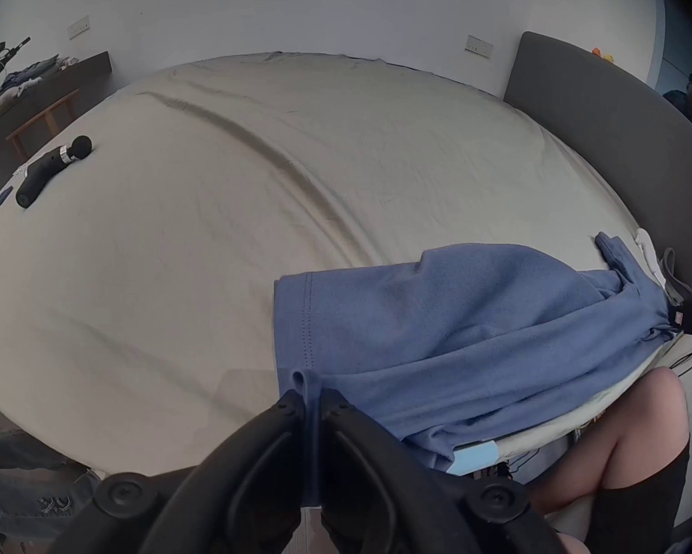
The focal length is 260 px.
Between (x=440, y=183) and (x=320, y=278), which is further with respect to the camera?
(x=440, y=183)

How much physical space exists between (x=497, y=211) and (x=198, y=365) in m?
0.34

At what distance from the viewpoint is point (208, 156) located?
0.27 meters

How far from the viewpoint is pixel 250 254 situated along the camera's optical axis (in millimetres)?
186

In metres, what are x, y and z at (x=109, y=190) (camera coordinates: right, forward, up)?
(-0.288, 0.215, 0.112)

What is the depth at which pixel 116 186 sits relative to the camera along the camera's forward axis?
8.64 inches

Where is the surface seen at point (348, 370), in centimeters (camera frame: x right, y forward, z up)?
(0.2, 13.1, -4.9)

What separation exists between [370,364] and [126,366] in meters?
0.15

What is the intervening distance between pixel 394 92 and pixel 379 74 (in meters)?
0.28

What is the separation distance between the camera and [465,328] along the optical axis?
5.95 inches

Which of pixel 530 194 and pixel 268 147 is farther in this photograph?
pixel 530 194

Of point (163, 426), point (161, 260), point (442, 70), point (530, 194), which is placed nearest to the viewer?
point (163, 426)

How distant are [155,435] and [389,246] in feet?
0.71

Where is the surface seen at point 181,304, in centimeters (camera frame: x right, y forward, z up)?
(-11.3, 15.3, -1.9)

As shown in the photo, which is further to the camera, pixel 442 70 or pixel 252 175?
pixel 442 70

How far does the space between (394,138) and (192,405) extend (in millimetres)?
403

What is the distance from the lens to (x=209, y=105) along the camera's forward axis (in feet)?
1.27

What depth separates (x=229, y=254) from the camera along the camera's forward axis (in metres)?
0.18

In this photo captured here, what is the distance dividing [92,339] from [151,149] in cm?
29.9

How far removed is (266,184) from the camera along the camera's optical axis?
238 millimetres

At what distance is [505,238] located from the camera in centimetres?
25.2

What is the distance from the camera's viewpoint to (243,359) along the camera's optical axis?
0.459ft

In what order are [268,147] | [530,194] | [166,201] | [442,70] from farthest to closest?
[442,70] > [530,194] > [268,147] > [166,201]
